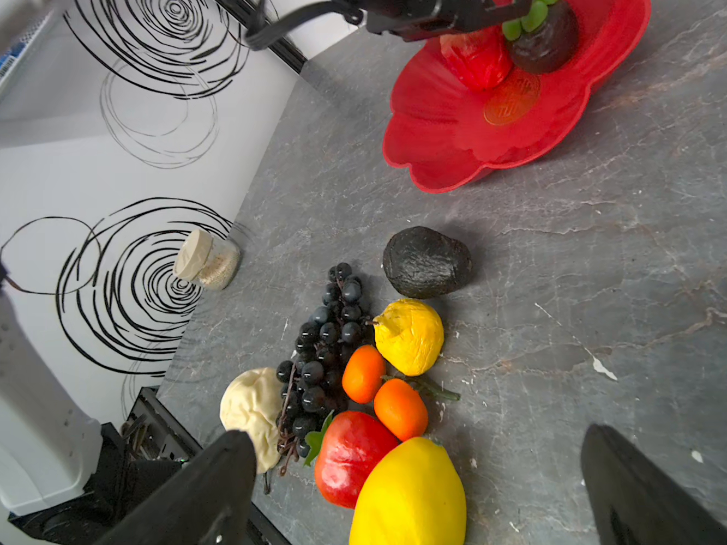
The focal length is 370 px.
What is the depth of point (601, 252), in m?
0.249
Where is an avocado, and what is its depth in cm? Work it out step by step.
Position in the image: (426, 262)
Endpoints: (384, 271), (469, 250)
Span in pixels = √((469 − 384)² + (271 − 250)²) = 88 px
Real span ≈ 7.1 cm
Depth = focal length × real span ÷ span in pixels = 370 × 7.1 ÷ 88 = 29.9 cm
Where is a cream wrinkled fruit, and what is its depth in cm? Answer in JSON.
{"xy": [252, 405], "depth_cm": 33.7}
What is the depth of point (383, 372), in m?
0.307
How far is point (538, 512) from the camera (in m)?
0.212
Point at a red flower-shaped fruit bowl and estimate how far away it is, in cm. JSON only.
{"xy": [459, 133], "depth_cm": 39.0}
